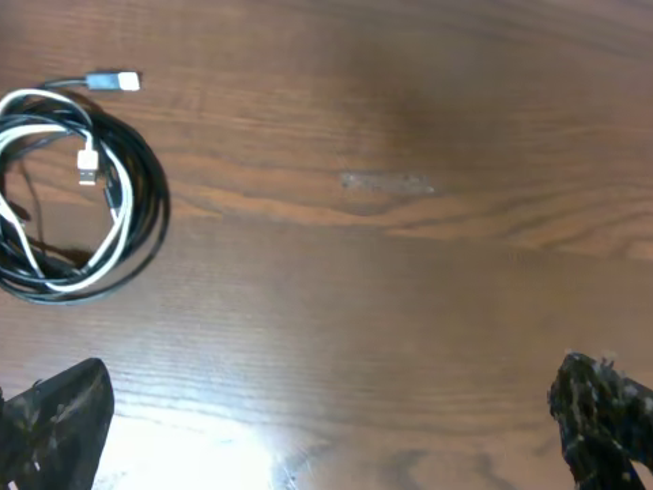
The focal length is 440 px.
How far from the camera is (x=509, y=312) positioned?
15.35 inches

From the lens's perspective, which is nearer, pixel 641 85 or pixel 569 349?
pixel 569 349

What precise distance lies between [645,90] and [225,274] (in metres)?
0.428

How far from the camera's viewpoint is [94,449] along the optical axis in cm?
8.7

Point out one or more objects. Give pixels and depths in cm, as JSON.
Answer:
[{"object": "faint pale scuff", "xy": [389, 183], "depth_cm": 39.0}]

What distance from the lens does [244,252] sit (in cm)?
37.5

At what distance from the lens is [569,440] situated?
90 mm

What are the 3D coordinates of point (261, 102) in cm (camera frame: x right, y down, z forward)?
(-5.7, -12.4, 38.6)

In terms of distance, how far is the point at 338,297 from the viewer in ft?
1.242

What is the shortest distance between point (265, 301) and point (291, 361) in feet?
0.179

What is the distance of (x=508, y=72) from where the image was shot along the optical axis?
16.05 inches

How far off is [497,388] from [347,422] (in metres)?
0.133

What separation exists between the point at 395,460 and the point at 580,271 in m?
0.234

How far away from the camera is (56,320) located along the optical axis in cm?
35.8

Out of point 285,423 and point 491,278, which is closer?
point 285,423

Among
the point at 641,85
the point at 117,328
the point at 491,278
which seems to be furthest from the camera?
the point at 641,85

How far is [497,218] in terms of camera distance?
1.297ft

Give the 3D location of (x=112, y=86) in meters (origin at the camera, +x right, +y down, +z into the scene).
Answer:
(-0.181, -0.134, 0.370)
